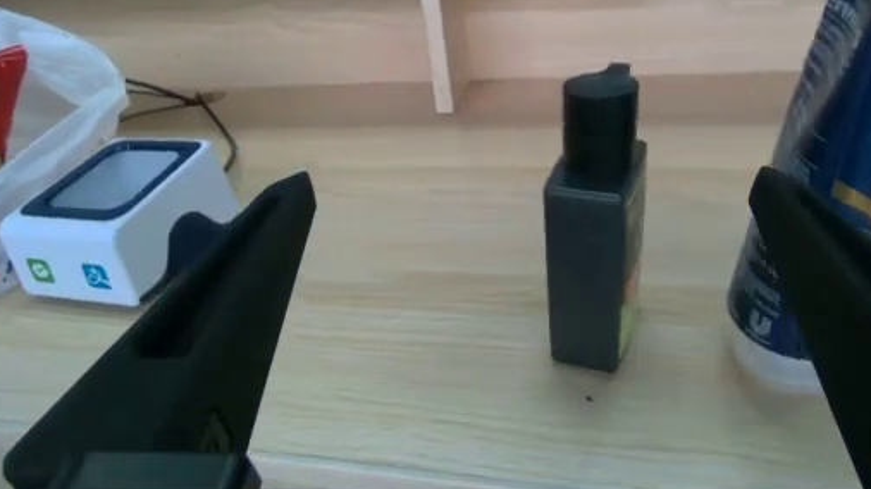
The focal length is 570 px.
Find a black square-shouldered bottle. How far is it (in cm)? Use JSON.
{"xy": [594, 191], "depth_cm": 22.3}
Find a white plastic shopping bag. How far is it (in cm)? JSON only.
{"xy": [67, 135], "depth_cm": 40.9}
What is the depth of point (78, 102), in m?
0.47
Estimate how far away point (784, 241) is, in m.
0.11
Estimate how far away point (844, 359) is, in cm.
8.9
